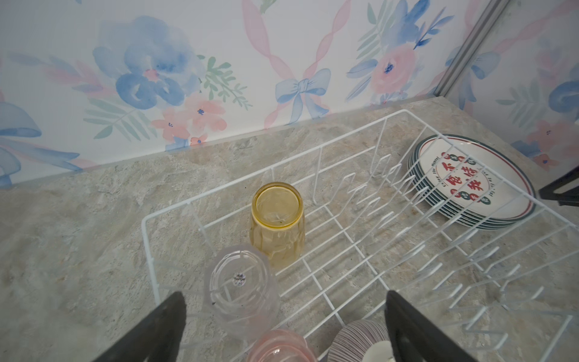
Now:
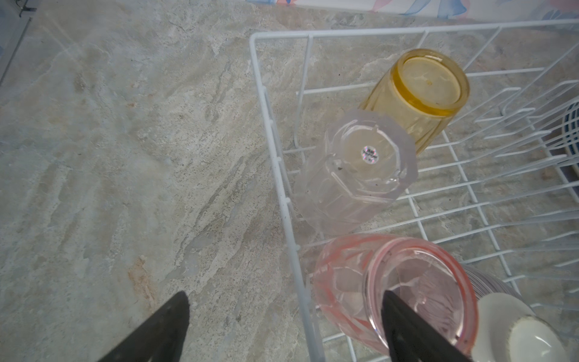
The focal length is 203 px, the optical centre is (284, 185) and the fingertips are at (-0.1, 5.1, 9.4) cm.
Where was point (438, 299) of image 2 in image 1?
out of view
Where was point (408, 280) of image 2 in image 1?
out of view
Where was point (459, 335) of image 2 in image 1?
out of view
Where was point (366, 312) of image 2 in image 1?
out of view
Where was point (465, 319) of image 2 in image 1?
out of view
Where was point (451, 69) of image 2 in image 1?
[290, 188]
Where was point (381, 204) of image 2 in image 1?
[254, 315]
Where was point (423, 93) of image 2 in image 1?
[273, 216]
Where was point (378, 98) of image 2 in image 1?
[252, 222]
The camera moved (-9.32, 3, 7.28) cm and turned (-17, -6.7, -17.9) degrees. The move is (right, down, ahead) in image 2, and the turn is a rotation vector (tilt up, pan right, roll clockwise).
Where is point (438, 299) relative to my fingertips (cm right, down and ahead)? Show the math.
Same point in image 1: out of view, so can't triangulate
Depth by eye ≈ 11.5 cm
Right of the camera ≈ 8.7 cm
Down from the camera ≈ 6.0 cm
From the fingertips = (right, down, depth) - fingertips = (8.7, 6.0, 11.5) - (-0.1, 5.1, 9.4) = (8.8, 0.9, 2.1) cm
Is that point where the fingertips would close? no
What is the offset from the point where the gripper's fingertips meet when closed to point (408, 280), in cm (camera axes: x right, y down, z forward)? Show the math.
Same point in image 1: out of view, so can't triangulate
Depth by eye ≈ 12.1 cm
Right of the camera ≈ 7.4 cm
Down from the camera ≈ 5.3 cm
From the fingertips = (right, down, depth) - fingertips = (7.4, 5.3, 12.1) - (-0.1, 5.1, 9.4) = (7.5, 0.2, 2.7) cm
Is that point where the fingertips would close? no
